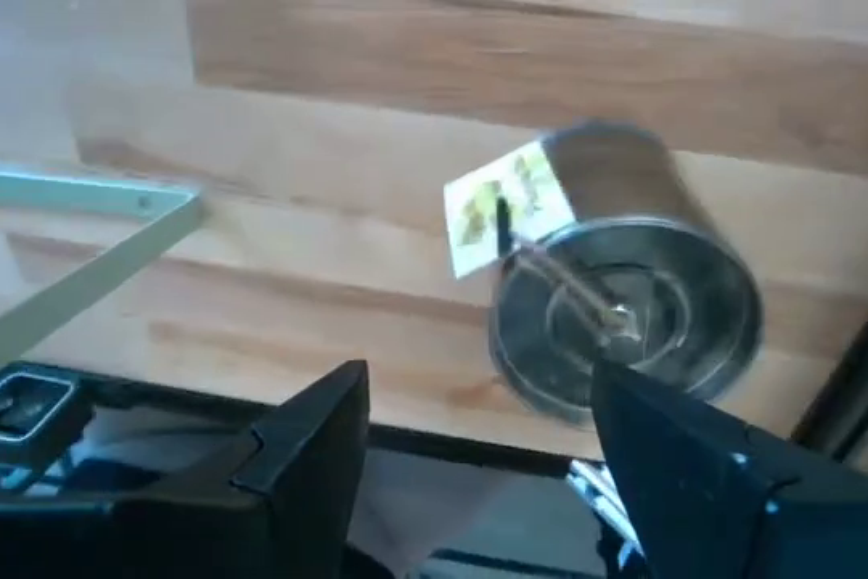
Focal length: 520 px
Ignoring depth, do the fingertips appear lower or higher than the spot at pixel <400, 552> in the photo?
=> Higher.
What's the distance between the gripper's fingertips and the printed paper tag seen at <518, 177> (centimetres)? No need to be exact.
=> Around 8 centimetres.
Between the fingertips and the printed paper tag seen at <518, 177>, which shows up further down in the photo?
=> The fingertips.
